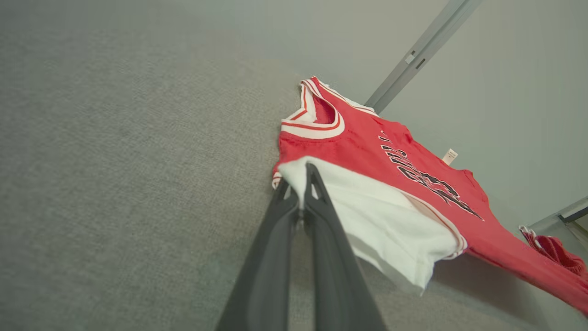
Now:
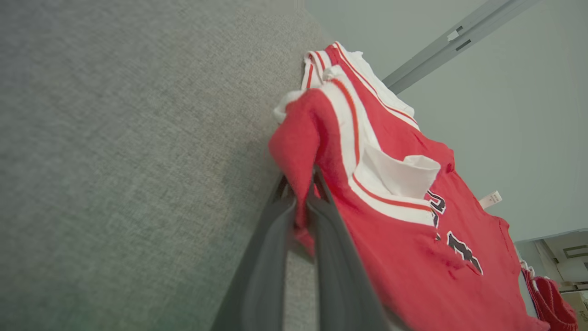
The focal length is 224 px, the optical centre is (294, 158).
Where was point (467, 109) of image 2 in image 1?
[440, 112]
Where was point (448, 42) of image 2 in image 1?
[408, 63]
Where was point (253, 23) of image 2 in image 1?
[264, 88]
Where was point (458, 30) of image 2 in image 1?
[413, 53]
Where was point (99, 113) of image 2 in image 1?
[213, 143]
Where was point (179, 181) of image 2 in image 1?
[253, 169]
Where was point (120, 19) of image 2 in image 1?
[205, 101]
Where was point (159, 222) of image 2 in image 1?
[249, 186]
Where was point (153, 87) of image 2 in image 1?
[229, 129]
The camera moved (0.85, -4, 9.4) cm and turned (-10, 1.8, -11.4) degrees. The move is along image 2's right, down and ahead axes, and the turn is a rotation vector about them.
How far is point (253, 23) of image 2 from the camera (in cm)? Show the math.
Same point in image 1: (264, 88)
Lens distortion: small
Without the rotation = (264, 88) rotated by (10, -1.8, 11.4) degrees = (274, 36)
Shift in x = 274 - 253 = 21 px
Pixels from centre = 274 - 294 = -20 px
Depth = (focal length * move right - pixels from centre * move ahead) / shift = (224 * 0.85 - (-20) * 9.4) / 21 = (190.4 - (-188)) / 21 = 378.4 / 21 = 18.0 cm
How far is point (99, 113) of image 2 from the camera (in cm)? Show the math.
Same point in image 1: (213, 143)
Lens distortion: too large to triangulate
Depth by eye: about 8.2 cm
